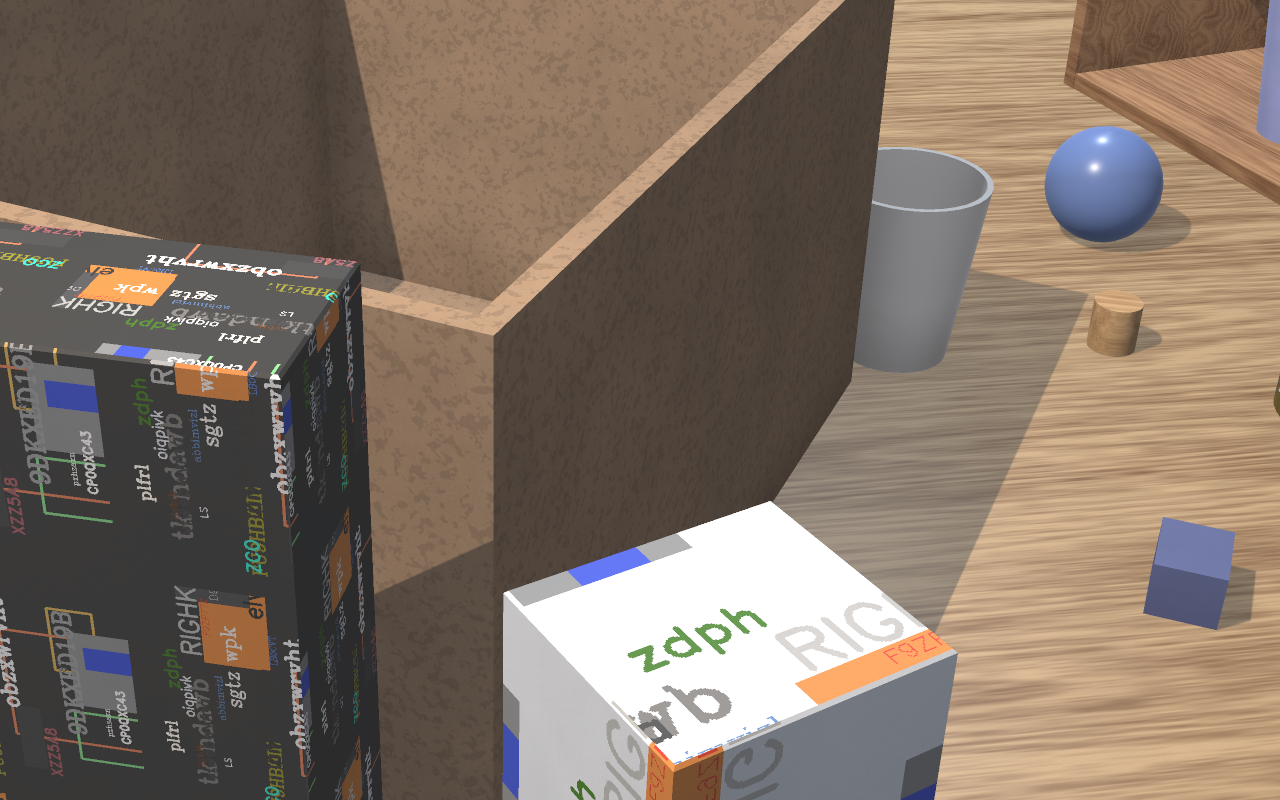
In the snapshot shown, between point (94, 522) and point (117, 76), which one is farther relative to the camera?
point (117, 76)

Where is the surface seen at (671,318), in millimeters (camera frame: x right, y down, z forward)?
(11, -28, 619)

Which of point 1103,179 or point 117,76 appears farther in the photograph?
point 1103,179

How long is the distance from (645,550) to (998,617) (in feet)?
1.271

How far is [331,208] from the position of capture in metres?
0.978

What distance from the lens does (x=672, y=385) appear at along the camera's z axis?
63.7 centimetres

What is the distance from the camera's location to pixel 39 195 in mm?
750

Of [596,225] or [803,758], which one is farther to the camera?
[596,225]

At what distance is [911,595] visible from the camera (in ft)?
2.493

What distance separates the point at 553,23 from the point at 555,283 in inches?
15.44

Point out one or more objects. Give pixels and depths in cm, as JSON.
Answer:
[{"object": "cylinder", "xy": [1114, 323], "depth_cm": 93.7}, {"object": "block", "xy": [1190, 573], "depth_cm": 73.9}]

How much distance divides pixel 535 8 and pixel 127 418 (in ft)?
1.677

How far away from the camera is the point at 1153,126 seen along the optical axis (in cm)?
121.7

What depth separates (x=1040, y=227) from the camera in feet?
3.549

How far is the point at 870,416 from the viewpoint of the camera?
0.884m

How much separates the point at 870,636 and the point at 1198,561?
0.416 metres

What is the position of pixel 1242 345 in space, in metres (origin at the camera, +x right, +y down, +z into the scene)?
(0.318, -0.029, 0.963)

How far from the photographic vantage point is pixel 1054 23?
140.8 centimetres
